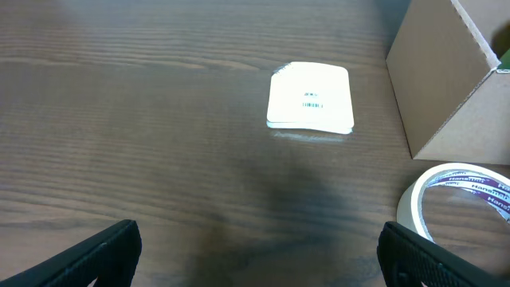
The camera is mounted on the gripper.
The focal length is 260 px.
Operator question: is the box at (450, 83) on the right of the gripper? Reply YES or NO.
YES.
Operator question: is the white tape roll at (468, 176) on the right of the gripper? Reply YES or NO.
YES.
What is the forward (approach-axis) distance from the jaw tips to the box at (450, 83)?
10.6 centimeters or so.
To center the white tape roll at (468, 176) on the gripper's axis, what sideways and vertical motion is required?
Move the gripper 15.9 centimeters right and 3.4 centimeters down.
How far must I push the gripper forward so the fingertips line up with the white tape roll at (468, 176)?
Approx. 9.1 centimeters.
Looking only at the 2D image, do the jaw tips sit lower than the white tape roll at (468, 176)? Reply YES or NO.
YES.
